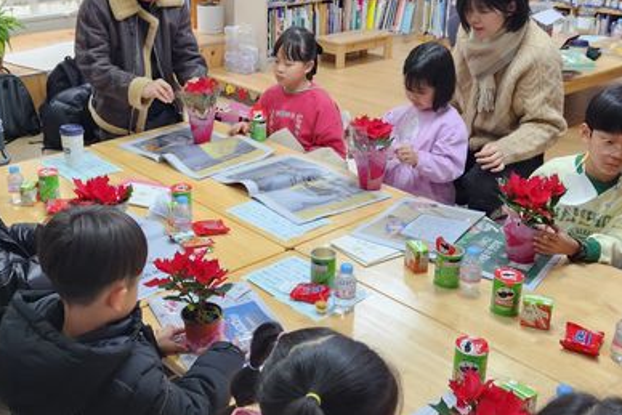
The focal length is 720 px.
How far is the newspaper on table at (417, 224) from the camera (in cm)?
194.2
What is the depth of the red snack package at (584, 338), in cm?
140.4
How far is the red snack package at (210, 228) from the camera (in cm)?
193.3
